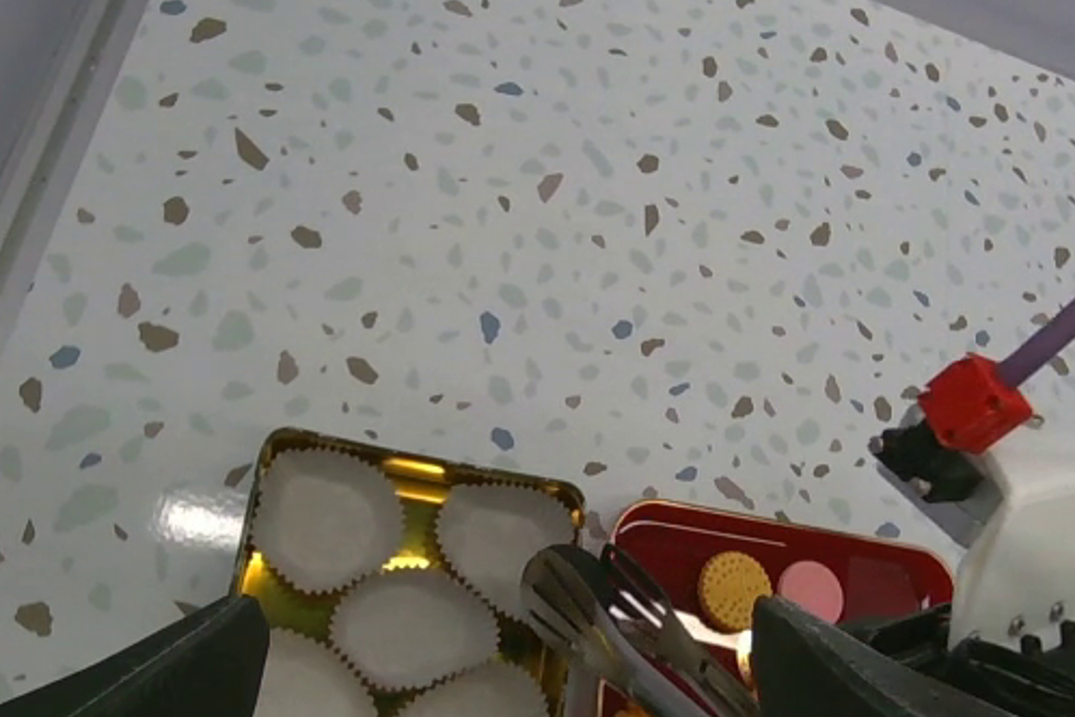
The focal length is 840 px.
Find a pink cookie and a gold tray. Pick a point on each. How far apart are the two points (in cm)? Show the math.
Pink cookie: pixel (808, 584), depth ~ 52.7 cm
Gold tray: pixel (424, 480), depth ~ 46.0 cm
Offset in the image plane ~ 24.0 cm
Depth offset = 52.7 - 46.0 = 6.7 cm
Straight-line distance = sqrt(offset in the image plane**2 + depth offset**2) = sqrt(24.0**2 + 6.7**2) = 24.9 cm
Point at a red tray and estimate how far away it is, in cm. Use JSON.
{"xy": [890, 577], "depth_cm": 54.8}
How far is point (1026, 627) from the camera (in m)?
0.235
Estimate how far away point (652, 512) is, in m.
0.509
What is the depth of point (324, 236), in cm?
51.3
